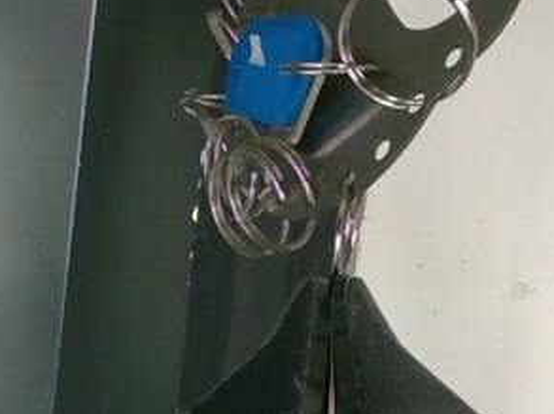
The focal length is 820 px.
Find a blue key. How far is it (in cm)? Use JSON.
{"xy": [267, 95], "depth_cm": 15.9}
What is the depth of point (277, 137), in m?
0.158
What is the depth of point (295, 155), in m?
0.153
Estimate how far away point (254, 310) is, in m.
0.482
